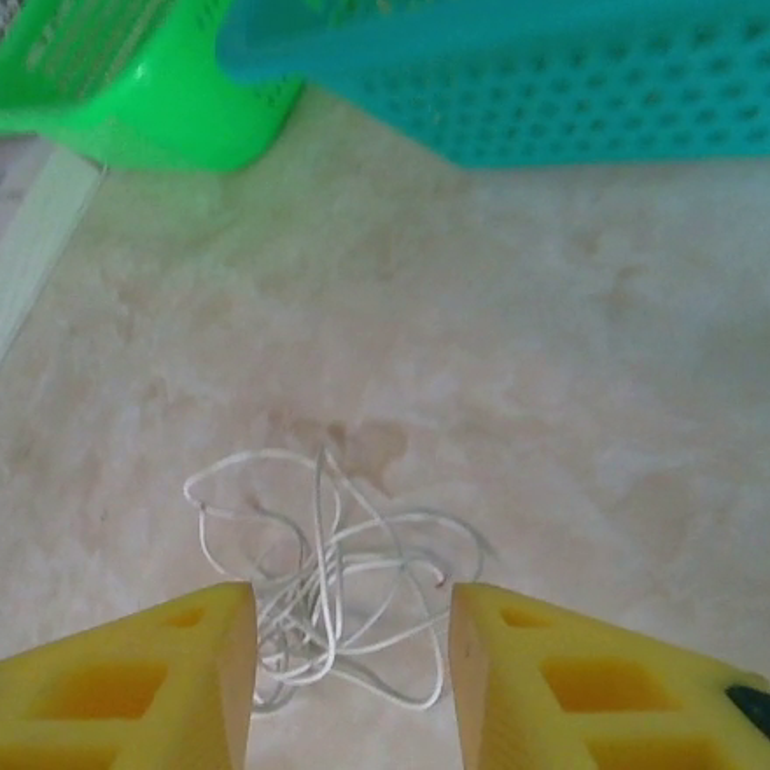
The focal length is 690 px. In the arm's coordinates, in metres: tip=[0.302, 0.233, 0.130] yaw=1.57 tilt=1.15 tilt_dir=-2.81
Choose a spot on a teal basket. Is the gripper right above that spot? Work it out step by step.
Teal basket: pixel (531, 0)
Where the gripper would land: (629, 705)
Gap right in the image ≈ 0.042 m (measured in the arm's xy plane; from this camera angle, the point appears left of the landing spot)
Gap up in the image ≈ 0.124 m
Image right, in the arm's axes = (cos(yaw), sin(yaw)) = (cos(1.57), sin(1.57)) = (0.001, 1.000)
Image up, in the arm's axes = (-sin(yaw), cos(yaw)) = (-1.000, 0.001)
Move = gap right * image right + gap up * image up = 0.042 * (0.001, 1.000) + 0.124 * (-1.000, 0.001) = (-0.124, 0.042) m
Target = tip + move = (0.302, 0.233) + (-0.124, 0.042) = (0.178, 0.275) m
Length of the move = sqrt((-0.124)^2 + 0.042^2) = 0.131 m
Lined up (within 0.02 m)? 0.131 >= 0.02, so no
